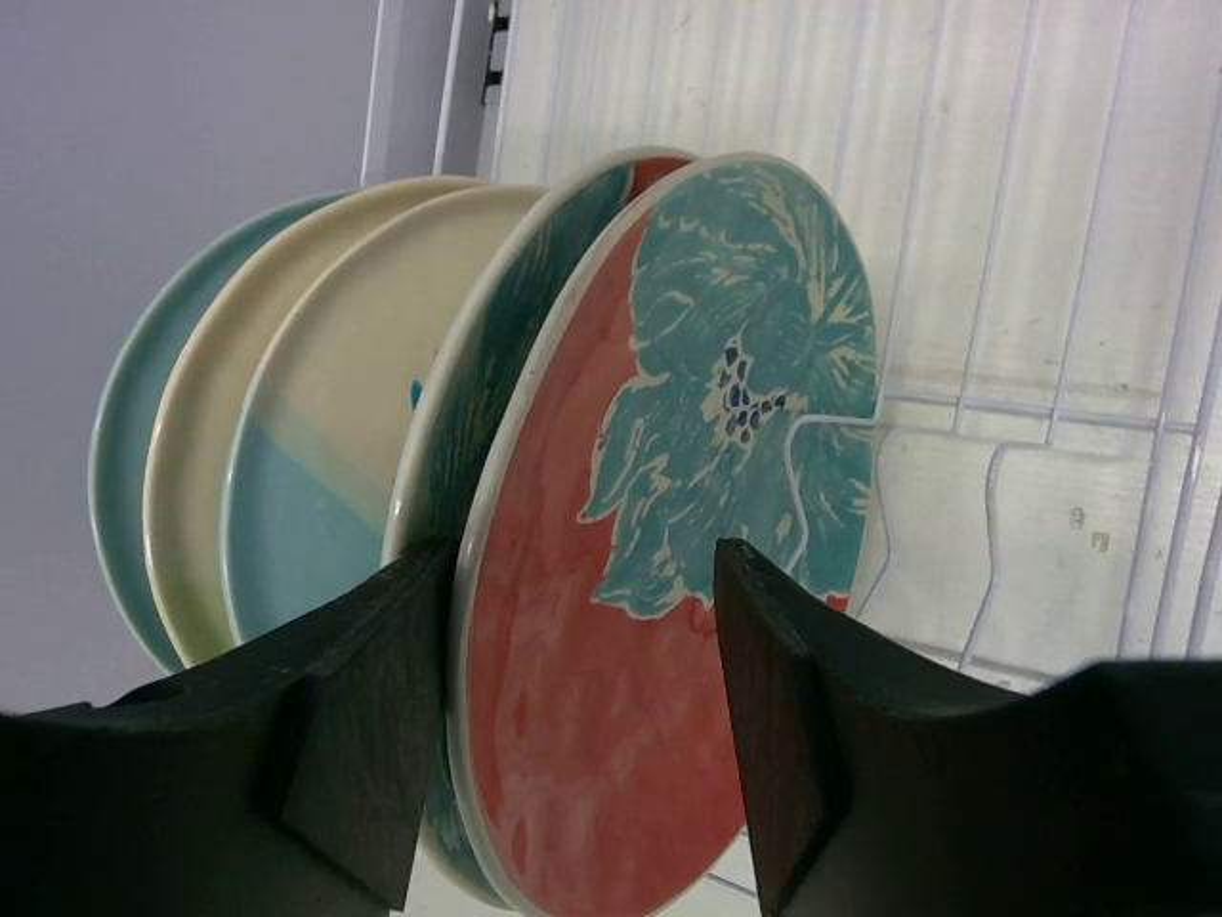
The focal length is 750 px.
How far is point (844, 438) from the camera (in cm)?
27.0
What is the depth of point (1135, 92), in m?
0.261
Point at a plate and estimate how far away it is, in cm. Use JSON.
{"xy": [711, 323], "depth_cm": 19.3}
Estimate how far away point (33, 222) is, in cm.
26.2
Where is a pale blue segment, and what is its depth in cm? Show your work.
Position in the image: (281, 574)
Endpoints: (227, 592), (324, 484)
Span in the image = √((324 − 227)² + (592 − 484)²) = 145 px
True span ≈ 3.7 cm
Depth = focal length × true span / span in the image = 750 × 3.7 / 145 = 19.1 cm
